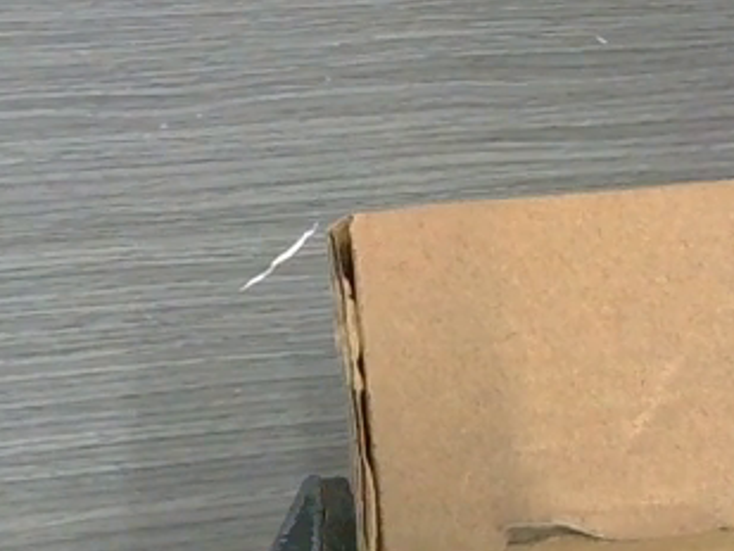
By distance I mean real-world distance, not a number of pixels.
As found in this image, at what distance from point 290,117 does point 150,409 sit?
3.45 inches

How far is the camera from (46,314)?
0.226 m

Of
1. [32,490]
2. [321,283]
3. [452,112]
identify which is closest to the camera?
[32,490]

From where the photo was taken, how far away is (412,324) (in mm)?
116

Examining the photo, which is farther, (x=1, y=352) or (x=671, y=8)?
(x=671, y=8)

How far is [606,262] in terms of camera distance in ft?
0.397

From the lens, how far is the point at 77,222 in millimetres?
238

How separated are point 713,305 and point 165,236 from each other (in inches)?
6.01

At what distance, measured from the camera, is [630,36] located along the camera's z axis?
271 millimetres

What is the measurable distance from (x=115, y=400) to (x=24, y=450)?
0.075ft

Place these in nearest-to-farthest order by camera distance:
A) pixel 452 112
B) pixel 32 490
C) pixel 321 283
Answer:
1. pixel 32 490
2. pixel 321 283
3. pixel 452 112

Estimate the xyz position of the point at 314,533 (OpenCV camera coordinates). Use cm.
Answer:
(-0.7, 3.3, 11.6)

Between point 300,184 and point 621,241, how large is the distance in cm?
13.4

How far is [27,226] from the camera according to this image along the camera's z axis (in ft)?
0.779

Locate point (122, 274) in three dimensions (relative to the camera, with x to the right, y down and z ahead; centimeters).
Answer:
(-6.0, 0.0, 23.2)

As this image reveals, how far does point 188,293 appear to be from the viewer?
0.230m

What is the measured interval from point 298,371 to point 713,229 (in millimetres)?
119

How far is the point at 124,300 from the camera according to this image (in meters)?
0.229

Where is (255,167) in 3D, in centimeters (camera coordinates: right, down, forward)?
(-2.9, -2.7, 24.7)

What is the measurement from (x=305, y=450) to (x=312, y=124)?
9.0cm

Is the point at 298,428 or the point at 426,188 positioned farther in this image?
the point at 426,188

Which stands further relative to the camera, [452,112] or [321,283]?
[452,112]

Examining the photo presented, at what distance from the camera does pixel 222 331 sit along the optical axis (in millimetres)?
226
